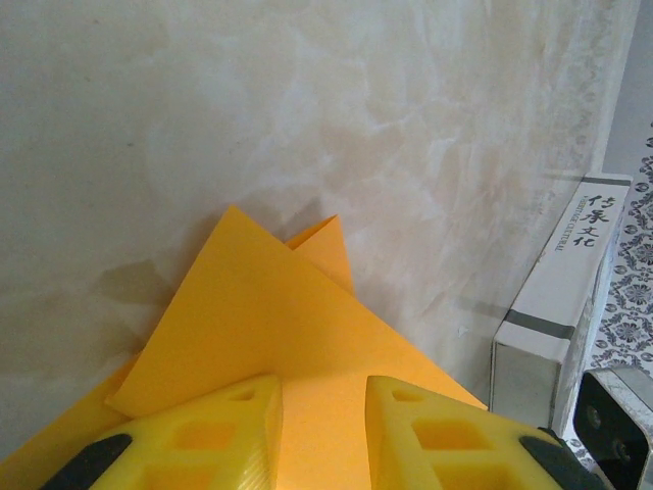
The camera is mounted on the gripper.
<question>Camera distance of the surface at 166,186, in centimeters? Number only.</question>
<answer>6.7</answer>
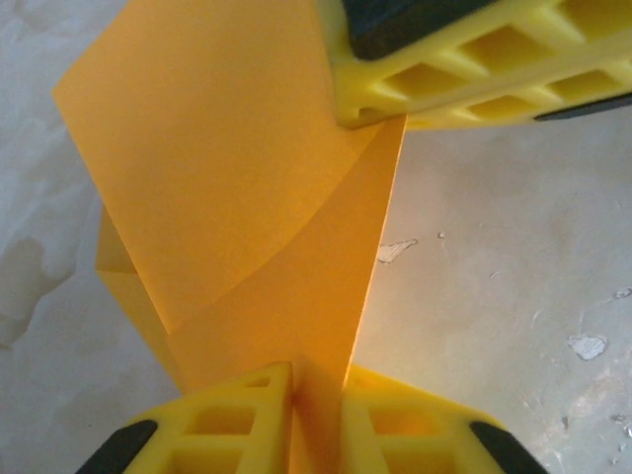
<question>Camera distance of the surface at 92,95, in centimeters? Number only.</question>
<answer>13.5</answer>
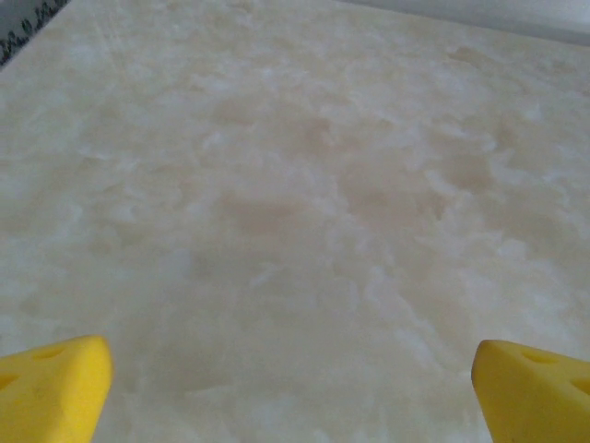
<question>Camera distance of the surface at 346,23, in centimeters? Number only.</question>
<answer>34.3</answer>
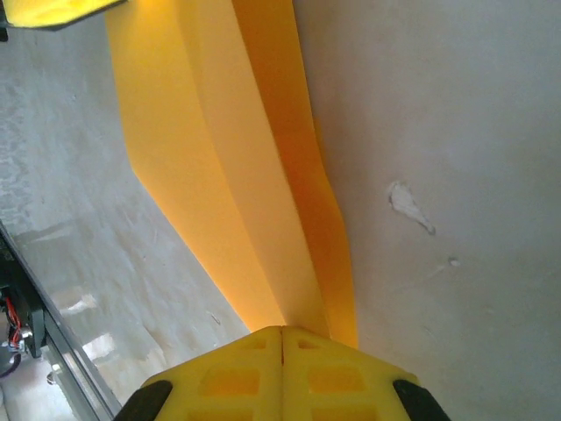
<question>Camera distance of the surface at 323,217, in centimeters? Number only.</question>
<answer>8.4</answer>
